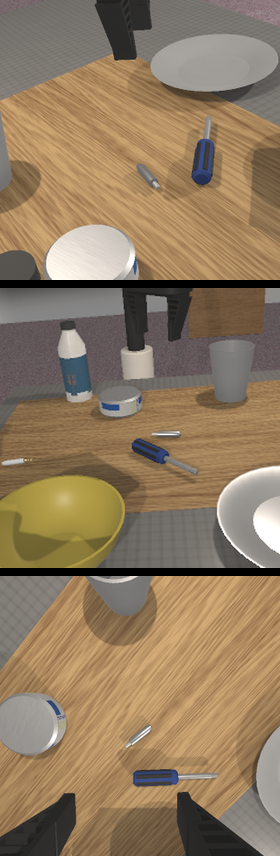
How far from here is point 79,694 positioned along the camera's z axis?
0.933ft

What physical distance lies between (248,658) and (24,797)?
0.40 m

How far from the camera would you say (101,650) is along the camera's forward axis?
276 mm

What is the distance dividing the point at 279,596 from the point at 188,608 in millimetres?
128

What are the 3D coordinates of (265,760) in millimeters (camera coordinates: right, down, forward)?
(184, 65, 272)

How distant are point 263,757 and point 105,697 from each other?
0.810 feet

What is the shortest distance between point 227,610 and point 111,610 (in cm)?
16.3

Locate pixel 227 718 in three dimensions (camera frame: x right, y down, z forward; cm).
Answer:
(13.3, 0.4, 28.3)

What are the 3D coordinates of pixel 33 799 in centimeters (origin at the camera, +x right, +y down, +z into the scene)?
(-16.8, 13.2, 30.7)

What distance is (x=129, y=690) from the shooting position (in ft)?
0.92

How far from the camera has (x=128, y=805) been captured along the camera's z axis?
30.4cm

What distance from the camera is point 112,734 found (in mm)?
291

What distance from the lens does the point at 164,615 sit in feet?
0.88

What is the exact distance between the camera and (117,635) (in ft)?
0.89

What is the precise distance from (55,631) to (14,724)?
0.460 feet

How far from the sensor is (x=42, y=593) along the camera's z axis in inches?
10.61

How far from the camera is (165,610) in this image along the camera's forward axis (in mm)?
267
